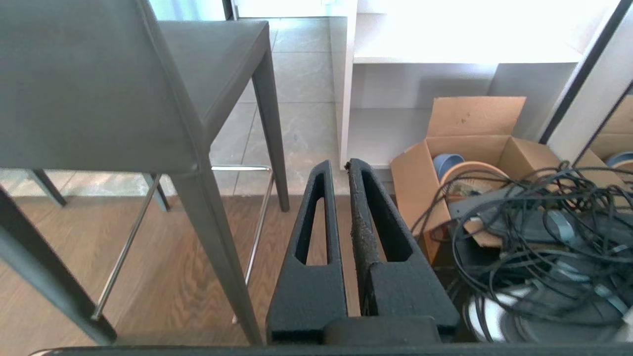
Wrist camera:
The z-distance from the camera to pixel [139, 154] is 0.326 meters.
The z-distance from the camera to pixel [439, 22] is 0.881 meters.
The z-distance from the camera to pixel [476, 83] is 1.116 meters.
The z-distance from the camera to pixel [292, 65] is 1.737 meters.
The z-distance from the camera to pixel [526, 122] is 0.935 meters.
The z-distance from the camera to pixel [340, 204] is 1.029 meters.
